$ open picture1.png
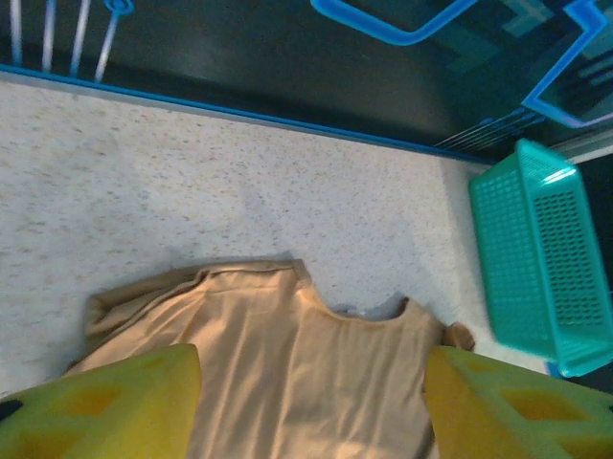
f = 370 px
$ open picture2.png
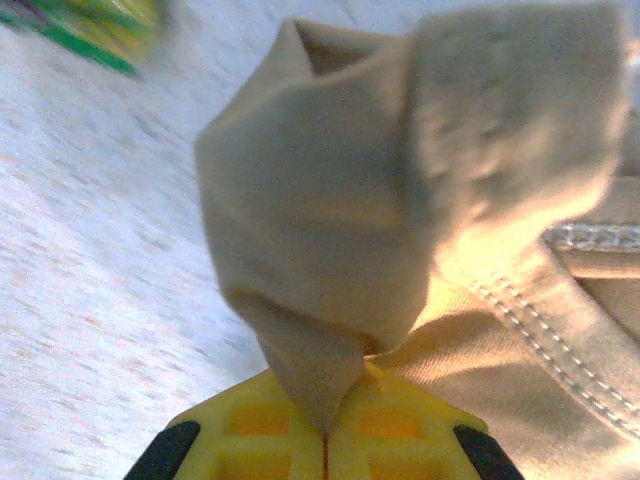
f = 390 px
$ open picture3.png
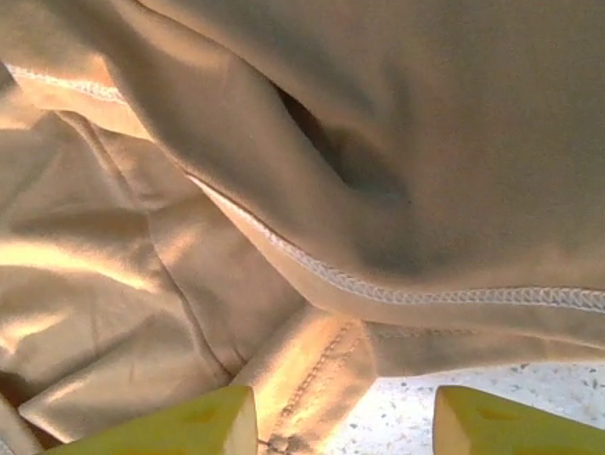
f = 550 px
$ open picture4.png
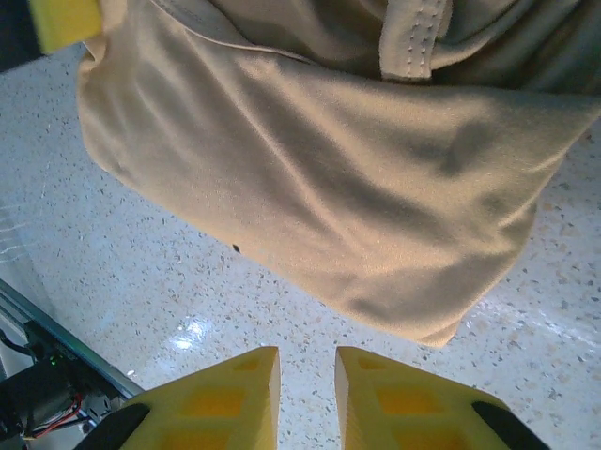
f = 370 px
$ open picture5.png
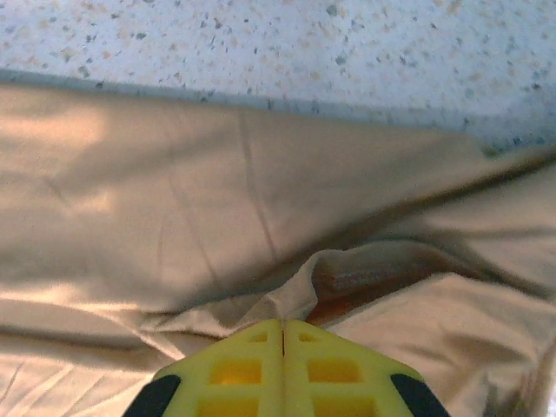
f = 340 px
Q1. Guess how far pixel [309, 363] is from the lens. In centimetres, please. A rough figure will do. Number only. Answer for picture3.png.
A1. 18

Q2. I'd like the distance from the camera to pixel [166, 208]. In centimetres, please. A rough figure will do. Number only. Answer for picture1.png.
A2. 32

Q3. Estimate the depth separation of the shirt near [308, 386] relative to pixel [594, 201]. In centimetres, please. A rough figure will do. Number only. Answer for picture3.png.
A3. 4

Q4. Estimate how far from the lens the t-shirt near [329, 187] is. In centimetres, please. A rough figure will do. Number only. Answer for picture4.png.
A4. 13

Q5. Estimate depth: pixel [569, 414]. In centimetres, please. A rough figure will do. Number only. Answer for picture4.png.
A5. 13

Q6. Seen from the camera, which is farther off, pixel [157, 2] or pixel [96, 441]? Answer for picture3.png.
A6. pixel [157, 2]

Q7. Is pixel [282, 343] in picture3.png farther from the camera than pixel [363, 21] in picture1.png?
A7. No

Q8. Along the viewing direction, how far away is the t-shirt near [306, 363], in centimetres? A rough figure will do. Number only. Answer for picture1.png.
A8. 38

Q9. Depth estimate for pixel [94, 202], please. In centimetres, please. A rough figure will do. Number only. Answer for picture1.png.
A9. 29

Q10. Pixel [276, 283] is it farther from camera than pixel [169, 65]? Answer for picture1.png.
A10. Yes

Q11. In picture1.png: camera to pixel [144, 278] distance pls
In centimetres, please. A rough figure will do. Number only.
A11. 30

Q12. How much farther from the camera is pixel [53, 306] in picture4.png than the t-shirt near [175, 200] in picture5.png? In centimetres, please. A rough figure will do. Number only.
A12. 27

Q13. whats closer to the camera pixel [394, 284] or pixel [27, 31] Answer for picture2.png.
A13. pixel [394, 284]

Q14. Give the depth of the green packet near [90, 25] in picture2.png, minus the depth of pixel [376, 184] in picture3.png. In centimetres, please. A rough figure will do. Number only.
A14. -7

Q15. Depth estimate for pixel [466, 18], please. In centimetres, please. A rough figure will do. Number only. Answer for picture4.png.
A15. 10

